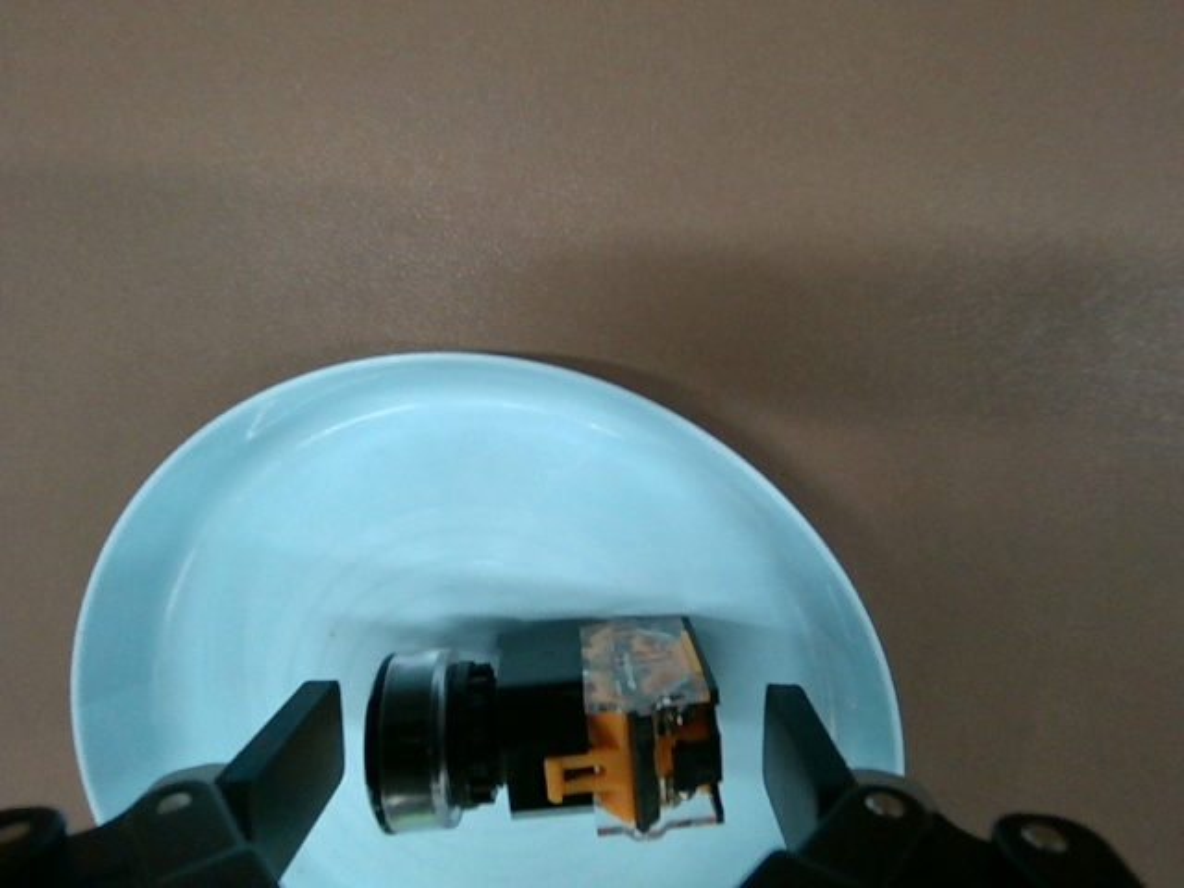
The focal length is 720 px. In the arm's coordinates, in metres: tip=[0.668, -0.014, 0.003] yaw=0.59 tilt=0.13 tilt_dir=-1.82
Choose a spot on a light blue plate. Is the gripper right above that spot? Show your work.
Light blue plate: at (380, 507)
Spot straight below the gripper: (552, 723)
Gap right in the picture ≈ -0.037 m
Gap up in the picture ≈ 0.050 m
Picture right, in the arm's axes = (cos(yaw), sin(yaw)) = (cos(0.59), sin(0.59)) = (0.831, 0.556)
Picture up, in the arm's axes = (-sin(yaw), cos(yaw)) = (-0.556, 0.831)
Move = gap right × picture right + gap up × picture up = -0.037 × (0.831, 0.556) + 0.050 × (-0.556, 0.831) = (-0.059, 0.021) m
Goal = tip + move = (0.668, -0.014) + (-0.059, 0.021) = (0.609, 0.007) m
Length of the move = √((-0.059)² + 0.021²) = 0.063 m
Lined up (within 0.02 m)? 0.063 ≥ 0.02, so no
